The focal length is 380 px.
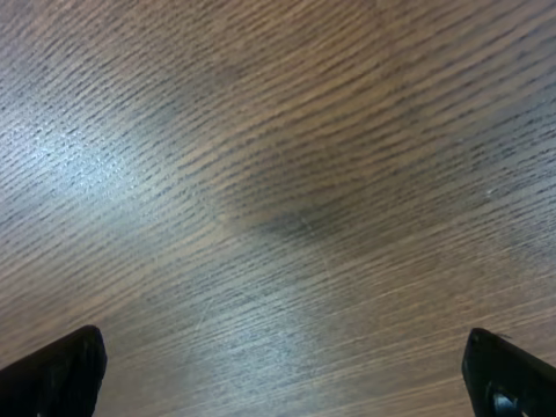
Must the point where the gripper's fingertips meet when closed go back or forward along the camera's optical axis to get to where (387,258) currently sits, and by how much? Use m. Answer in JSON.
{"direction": "forward", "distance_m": 0.039}

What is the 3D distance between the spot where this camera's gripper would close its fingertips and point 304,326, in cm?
5.8

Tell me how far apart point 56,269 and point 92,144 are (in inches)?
2.31

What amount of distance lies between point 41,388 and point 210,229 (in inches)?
2.92

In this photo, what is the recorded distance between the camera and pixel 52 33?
0.385 ft

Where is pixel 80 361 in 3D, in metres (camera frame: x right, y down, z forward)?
(-0.045, 0.035, 0.085)

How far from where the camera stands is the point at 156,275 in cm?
14.9

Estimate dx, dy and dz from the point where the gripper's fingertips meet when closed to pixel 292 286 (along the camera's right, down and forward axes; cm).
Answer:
(0.4, -0.5, 4.9)

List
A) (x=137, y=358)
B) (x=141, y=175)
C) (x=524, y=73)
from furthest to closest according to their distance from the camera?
(x=137, y=358) → (x=141, y=175) → (x=524, y=73)

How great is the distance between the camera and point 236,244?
13.9cm

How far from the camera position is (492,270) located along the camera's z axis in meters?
0.13

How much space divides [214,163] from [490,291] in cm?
10.9

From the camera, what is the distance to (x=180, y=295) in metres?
0.15

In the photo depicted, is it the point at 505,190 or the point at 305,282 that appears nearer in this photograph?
the point at 505,190

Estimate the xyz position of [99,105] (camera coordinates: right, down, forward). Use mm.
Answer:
(-59, -34, 125)

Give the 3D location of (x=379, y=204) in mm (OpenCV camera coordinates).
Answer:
(34, -1, 127)

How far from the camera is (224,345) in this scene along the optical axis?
159mm

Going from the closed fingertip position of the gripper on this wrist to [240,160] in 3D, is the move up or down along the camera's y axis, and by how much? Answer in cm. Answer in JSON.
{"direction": "up", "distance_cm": 5.1}

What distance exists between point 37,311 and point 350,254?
0.449 feet

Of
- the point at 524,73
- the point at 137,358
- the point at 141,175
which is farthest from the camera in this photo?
the point at 137,358

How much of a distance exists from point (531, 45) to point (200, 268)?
12.9 centimetres

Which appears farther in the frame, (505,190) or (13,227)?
(13,227)

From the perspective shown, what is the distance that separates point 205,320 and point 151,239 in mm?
41

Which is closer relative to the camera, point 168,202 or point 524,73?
point 524,73

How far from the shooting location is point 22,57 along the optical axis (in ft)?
0.40

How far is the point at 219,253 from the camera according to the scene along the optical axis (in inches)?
5.57

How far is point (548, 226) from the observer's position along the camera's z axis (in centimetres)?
12.3
